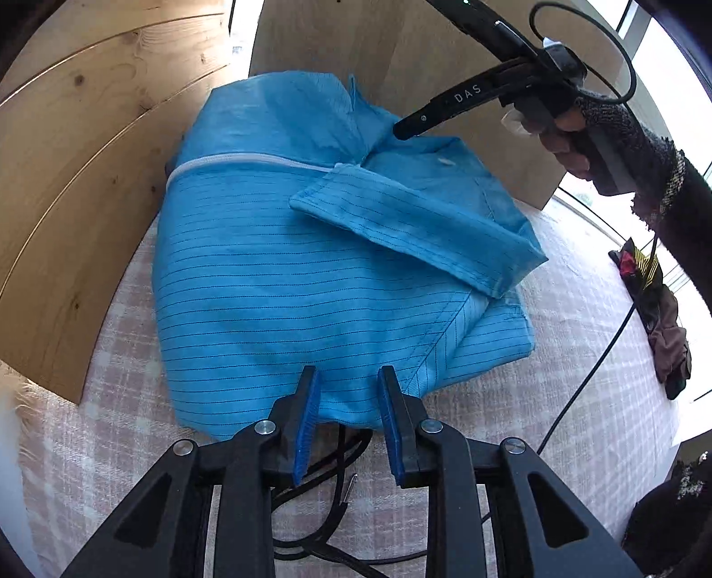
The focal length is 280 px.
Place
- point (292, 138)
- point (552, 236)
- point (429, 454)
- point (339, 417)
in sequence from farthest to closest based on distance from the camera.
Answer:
point (552, 236)
point (292, 138)
point (339, 417)
point (429, 454)

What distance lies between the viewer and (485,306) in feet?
0.508

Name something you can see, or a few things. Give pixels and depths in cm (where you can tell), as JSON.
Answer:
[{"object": "blue striped jacket", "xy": [287, 275], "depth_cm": 13.8}, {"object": "white zipper", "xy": [229, 160], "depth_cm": 16.8}, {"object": "bed cover", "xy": [557, 356], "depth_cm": 28.0}, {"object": "pine wood board", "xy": [85, 176]}]

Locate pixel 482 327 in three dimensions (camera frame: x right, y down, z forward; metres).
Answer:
(0.075, 0.022, 0.151)

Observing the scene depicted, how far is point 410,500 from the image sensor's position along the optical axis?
0.158m

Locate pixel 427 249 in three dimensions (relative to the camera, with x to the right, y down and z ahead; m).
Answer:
(0.041, -0.023, 0.152)

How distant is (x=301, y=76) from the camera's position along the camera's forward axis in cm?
21.6

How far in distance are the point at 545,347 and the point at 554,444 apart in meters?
0.122

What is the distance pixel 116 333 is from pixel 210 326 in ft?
0.425

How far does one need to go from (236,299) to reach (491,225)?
14.7 cm

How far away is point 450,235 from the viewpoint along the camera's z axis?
0.505 feet

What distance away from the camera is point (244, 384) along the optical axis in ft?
0.373

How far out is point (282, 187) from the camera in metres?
0.172

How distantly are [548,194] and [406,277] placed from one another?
50.2 centimetres

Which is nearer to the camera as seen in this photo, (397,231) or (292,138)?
(397,231)

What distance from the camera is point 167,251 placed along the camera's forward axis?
134 millimetres

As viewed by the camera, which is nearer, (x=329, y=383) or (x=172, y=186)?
(x=329, y=383)

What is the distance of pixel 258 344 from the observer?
12.1cm
